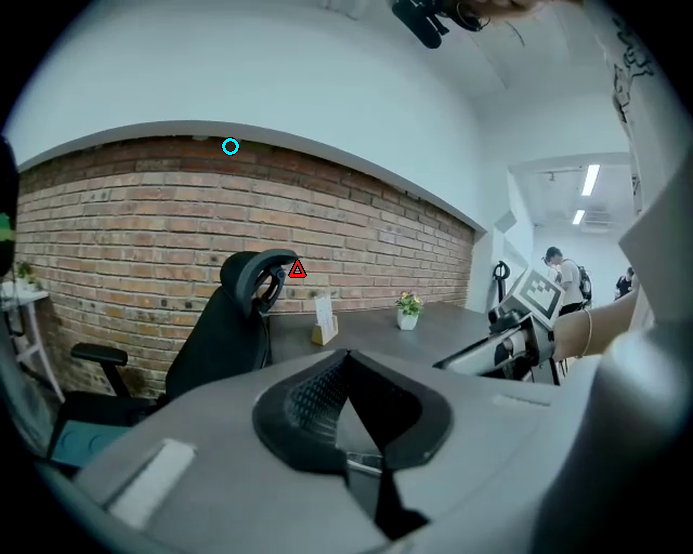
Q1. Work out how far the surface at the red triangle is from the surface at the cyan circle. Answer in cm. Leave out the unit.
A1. 56.1

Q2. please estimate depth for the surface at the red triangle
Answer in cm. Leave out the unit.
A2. 64.0

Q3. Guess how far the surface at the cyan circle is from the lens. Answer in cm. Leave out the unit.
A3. 44.5

